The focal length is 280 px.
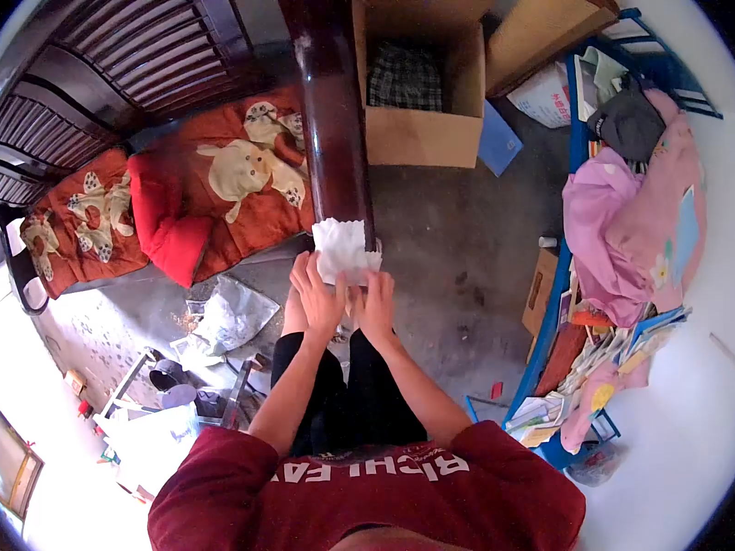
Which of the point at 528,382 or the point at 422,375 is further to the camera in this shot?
the point at 528,382

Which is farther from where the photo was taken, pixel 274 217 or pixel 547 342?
pixel 547 342

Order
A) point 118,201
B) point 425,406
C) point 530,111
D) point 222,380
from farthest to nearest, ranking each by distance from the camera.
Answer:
point 222,380 > point 530,111 > point 118,201 > point 425,406

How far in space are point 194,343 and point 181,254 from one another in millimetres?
664

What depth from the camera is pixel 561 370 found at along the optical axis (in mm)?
883

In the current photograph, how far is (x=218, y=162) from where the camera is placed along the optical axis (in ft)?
2.02

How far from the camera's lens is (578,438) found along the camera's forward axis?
76.7cm

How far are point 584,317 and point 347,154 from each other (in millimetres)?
847

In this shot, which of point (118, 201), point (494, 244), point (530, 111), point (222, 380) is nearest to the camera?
point (118, 201)

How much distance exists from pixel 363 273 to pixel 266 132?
43.0 cm

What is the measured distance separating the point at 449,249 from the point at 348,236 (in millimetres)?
747

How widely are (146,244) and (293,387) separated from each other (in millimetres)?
568

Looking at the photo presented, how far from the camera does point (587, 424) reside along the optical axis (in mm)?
746

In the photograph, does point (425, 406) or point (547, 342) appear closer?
point (425, 406)

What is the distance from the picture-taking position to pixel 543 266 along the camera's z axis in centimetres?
118.1

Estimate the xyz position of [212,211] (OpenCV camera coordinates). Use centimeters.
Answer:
(-40.5, -16.6, 64.4)

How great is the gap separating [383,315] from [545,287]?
42.76 inches

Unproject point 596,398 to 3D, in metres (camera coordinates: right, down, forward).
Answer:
(0.876, 0.471, 0.723)

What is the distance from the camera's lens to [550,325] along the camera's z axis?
2.651 feet

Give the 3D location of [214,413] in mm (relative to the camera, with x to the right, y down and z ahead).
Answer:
(-824, 758, 1233)

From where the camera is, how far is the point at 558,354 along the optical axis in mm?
855

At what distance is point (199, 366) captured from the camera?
125.9 cm

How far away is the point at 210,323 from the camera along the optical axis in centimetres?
107.8
